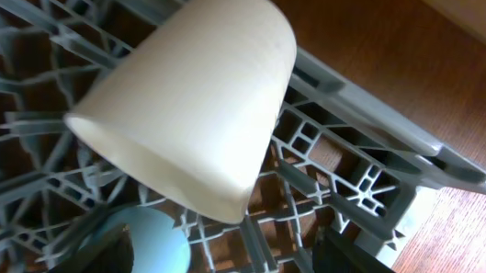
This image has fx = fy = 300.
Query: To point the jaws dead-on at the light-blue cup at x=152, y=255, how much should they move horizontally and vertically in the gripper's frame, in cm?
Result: It's 4 centimetres left and 8 centimetres down.
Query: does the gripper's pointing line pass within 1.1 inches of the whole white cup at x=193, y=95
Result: no
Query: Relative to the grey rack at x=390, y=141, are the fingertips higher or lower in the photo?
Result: In the photo, the fingertips appear lower than the grey rack at x=390, y=141.
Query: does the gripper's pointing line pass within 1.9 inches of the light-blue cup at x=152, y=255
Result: no
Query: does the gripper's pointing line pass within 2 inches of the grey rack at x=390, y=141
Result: no
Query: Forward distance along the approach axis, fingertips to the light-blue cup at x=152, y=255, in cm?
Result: It's 6 centimetres.
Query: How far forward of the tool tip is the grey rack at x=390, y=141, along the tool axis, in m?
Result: 0.09 metres along the approach axis.
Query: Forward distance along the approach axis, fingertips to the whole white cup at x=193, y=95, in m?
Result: Approx. 0.02 metres.
